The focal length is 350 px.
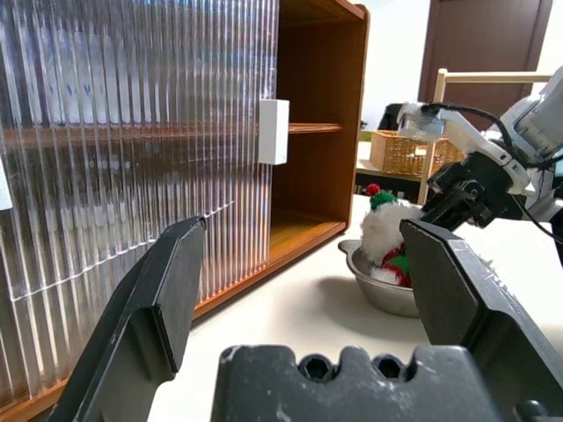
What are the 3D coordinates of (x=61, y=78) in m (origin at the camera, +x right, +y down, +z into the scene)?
(-0.121, -0.073, 0.188)

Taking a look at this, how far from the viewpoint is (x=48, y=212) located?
0.635 ft

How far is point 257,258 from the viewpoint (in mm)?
370

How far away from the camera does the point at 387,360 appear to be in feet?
0.206

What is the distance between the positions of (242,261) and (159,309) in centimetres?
28.2

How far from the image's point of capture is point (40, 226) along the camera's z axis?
19.1 centimetres

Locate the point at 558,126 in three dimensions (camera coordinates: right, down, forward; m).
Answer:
(0.251, -0.077, 0.310)

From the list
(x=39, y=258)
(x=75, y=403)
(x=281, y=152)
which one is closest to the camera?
(x=75, y=403)

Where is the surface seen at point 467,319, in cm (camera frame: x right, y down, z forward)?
(3.9, 2.3, 7.2)

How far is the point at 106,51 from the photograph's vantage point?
206mm

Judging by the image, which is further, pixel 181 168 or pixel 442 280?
pixel 181 168

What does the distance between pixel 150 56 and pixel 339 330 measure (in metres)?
0.266

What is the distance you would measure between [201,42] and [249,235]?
0.586ft

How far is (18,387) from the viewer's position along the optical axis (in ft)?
0.650

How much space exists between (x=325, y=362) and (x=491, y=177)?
319mm

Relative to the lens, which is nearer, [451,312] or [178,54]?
[451,312]

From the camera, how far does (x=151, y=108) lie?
236 millimetres

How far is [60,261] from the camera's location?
7.99 inches

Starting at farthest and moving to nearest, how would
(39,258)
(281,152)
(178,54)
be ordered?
(281,152), (178,54), (39,258)

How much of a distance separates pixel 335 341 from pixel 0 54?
29.2 centimetres

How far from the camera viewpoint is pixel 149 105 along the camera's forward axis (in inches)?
9.20

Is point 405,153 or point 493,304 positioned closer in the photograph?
point 493,304
